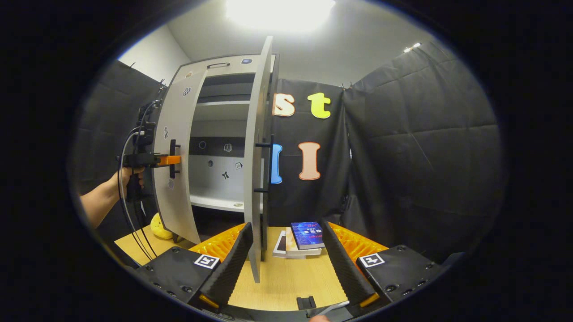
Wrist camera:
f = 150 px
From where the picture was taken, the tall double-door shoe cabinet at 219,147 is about 74 centimeters away.
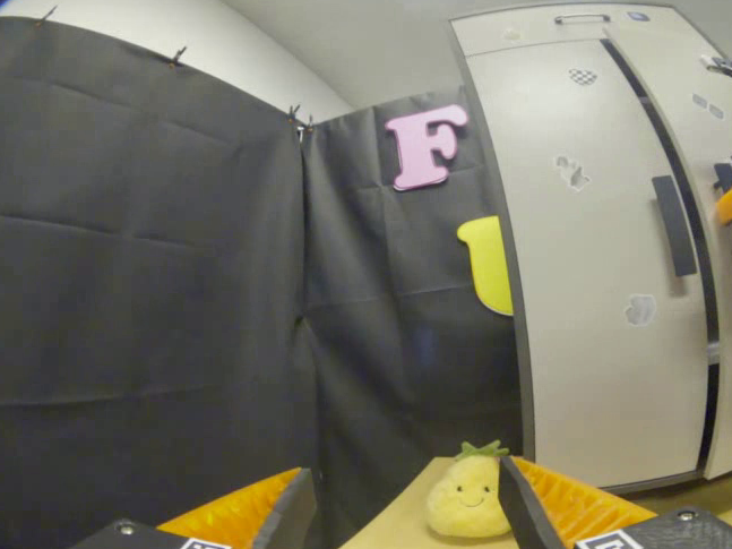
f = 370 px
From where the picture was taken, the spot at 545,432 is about 40 centimeters away.
